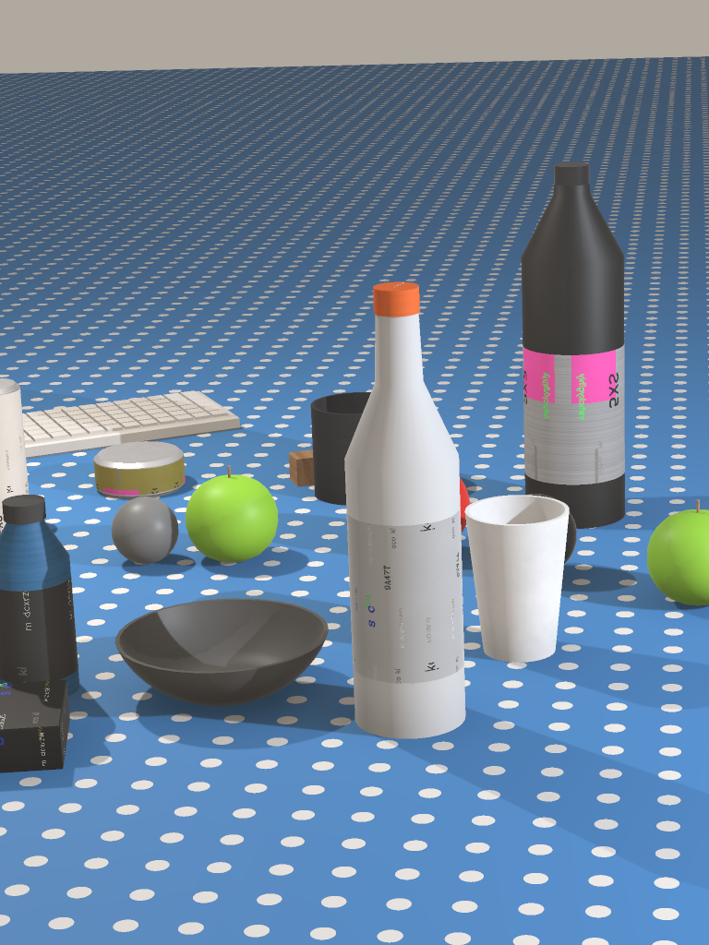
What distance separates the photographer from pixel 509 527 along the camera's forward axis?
5.027 ft

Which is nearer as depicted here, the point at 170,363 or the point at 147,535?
the point at 147,535

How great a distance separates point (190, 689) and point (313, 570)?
0.330m

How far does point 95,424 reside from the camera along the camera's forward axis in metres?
2.220

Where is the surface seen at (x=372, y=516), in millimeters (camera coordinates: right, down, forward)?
(12, 29, 1407)

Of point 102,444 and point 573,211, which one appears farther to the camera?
point 102,444

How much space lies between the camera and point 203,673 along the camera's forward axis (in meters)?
1.462

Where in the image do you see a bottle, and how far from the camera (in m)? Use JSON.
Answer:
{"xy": [574, 355], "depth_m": 1.830}

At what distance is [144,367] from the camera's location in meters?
2.534

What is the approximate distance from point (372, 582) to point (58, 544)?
9.68 inches

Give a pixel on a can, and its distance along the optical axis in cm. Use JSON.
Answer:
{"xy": [139, 470], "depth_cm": 200.0}

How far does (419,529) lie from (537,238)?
0.502m

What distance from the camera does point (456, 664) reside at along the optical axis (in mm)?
1448

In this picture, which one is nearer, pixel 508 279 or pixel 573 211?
pixel 573 211

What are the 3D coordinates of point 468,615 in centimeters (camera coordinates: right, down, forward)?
(8.9, 11.1, 167.3)

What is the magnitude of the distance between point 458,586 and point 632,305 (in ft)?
4.560

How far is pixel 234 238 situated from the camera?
3371 millimetres

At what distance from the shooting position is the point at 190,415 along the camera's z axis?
2250mm

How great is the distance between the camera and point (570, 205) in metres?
1.820
